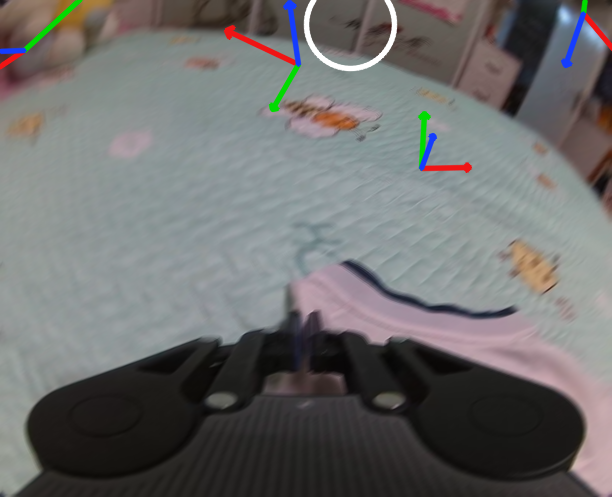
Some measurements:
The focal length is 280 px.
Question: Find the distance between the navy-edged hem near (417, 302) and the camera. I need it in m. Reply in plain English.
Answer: I'd estimate 0.191 metres.

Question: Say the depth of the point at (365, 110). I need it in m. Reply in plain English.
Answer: Close to 0.418 metres.

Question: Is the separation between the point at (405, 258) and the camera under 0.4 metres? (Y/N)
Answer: Y

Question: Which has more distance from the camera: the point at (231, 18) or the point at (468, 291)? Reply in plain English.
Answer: The farther one is the point at (231, 18).

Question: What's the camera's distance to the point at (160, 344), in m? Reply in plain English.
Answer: Close to 0.140 metres.

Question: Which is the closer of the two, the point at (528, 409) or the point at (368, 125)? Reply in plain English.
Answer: The point at (528, 409), by the look of it.

